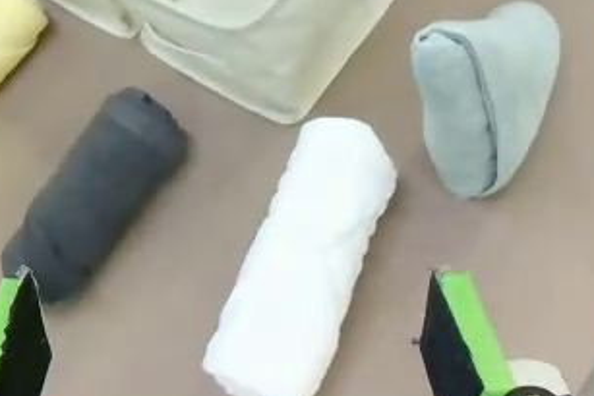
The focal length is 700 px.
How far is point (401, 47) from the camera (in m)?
0.63
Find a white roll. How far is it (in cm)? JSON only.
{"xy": [271, 346], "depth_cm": 46.2}
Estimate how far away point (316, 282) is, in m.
0.48
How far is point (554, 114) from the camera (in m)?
0.55
